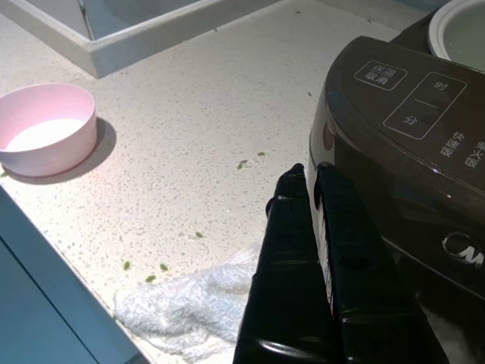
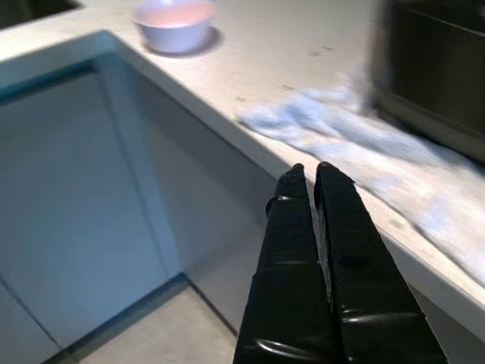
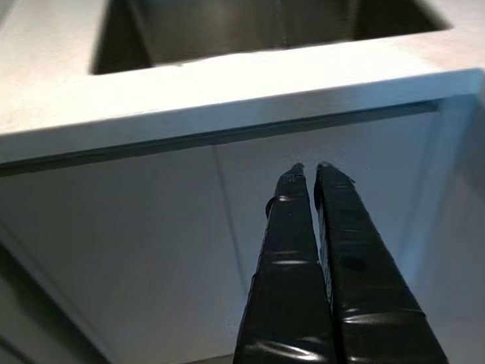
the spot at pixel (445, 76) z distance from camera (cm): 51.2
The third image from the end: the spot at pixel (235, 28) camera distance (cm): 69.2
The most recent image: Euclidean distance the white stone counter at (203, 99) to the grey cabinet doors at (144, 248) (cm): 29.9
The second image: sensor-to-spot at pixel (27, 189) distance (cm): 80.3
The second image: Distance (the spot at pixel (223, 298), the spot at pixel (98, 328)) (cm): 43.1
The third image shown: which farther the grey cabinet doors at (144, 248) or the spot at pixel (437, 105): grey cabinet doors at (144, 248)
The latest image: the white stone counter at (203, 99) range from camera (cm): 50.6
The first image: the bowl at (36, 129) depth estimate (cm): 51.1
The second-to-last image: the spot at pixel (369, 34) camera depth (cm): 66.4
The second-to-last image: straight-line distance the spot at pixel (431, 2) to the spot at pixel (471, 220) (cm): 19.3
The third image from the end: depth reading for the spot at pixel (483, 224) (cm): 14.4
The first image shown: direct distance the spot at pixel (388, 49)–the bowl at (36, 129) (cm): 42.9
